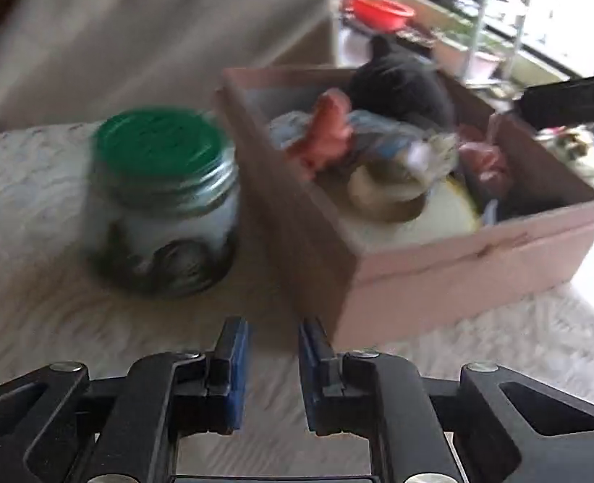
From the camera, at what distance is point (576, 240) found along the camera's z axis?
0.998 feet

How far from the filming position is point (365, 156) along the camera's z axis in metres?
0.284

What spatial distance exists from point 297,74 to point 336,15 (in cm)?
8.5

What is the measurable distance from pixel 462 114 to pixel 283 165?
0.209 metres

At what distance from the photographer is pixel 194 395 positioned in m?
0.097

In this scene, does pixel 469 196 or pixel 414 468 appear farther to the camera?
pixel 469 196

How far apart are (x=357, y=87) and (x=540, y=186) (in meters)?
0.148

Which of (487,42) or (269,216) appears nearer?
(269,216)

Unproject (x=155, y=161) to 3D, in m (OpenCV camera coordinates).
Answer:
(-0.062, -0.035, 0.231)

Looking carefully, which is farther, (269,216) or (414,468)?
(269,216)

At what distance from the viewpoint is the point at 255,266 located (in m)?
0.304

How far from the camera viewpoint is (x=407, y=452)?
71mm

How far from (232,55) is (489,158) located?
0.692 feet

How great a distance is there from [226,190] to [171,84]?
19.4 cm

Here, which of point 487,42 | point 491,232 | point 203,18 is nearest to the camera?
point 491,232

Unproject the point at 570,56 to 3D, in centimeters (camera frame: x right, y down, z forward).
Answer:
(123.0, -79.6, 209.5)

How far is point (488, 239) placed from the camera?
0.841ft

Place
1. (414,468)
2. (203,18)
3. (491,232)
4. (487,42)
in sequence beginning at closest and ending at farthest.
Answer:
(414,468) < (491,232) < (203,18) < (487,42)

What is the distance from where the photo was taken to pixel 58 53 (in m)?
0.333

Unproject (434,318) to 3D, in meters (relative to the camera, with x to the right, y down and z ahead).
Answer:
(0.073, 0.041, 0.280)

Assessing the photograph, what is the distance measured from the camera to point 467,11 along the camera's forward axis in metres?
2.174

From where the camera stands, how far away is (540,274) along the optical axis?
1.003ft

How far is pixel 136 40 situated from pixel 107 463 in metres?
0.360
